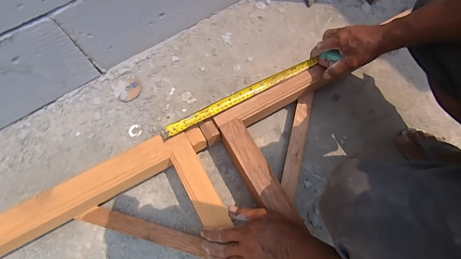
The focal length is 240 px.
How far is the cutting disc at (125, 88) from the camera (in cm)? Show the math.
Edge pixels: (113, 89), (141, 89)
Actual span ≈ 7.1 cm
Span in pixels = 141 - 113 = 28 px
Depth = focal length × actual span / span in pixels = 240 × 7.1 / 28 = 60.9 cm
